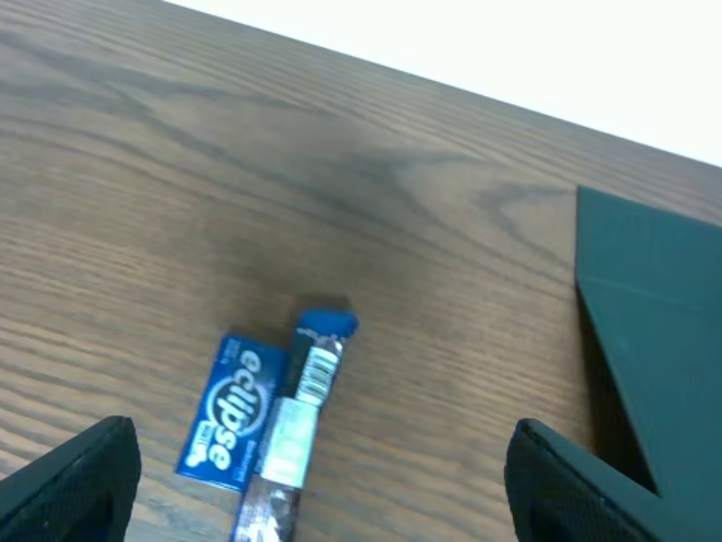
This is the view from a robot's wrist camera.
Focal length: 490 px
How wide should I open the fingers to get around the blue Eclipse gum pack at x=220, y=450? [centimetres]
3.5 cm
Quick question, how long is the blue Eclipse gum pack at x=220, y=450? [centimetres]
7.6 cm
